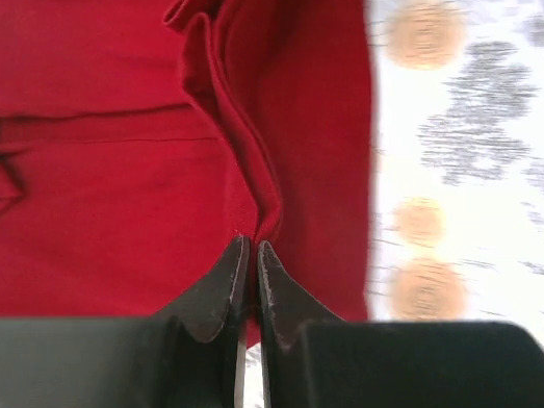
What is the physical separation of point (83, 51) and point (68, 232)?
0.121 m

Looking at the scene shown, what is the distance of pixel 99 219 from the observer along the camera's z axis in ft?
0.848

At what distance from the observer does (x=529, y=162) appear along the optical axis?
0.222m

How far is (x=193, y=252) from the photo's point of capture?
244 millimetres

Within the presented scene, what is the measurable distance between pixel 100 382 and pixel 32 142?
284mm

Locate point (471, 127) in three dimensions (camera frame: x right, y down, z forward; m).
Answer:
(0.110, -0.042, 0.228)

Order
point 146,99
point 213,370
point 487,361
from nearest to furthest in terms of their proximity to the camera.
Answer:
point 487,361 → point 213,370 → point 146,99

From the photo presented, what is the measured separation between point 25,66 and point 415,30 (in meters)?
0.254

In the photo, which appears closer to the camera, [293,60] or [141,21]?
[293,60]

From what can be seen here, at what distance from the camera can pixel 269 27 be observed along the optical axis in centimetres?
20.5

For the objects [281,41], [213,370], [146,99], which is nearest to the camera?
[213,370]

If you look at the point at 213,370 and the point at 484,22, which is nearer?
the point at 213,370

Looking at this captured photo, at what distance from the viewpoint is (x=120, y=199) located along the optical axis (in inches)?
10.08

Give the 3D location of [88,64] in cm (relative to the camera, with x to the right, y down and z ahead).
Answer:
(-12.1, -9.3, 26.3)

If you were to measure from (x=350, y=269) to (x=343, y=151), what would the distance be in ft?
0.215

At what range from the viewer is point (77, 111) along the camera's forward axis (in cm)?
26.1

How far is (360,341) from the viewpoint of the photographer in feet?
0.111

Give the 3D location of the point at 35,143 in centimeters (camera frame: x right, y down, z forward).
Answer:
(-15.9, -4.1, 26.6)

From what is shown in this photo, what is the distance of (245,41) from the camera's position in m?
0.185

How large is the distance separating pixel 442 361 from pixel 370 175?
20.8 cm

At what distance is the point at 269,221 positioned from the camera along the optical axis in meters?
0.150

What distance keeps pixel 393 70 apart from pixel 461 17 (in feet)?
0.155

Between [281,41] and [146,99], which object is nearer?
[281,41]
